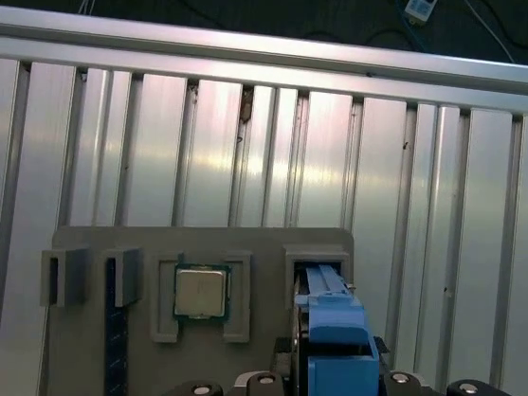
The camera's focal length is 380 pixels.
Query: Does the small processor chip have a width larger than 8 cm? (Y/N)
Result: N
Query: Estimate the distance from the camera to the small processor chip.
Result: Approx. 24.1 cm
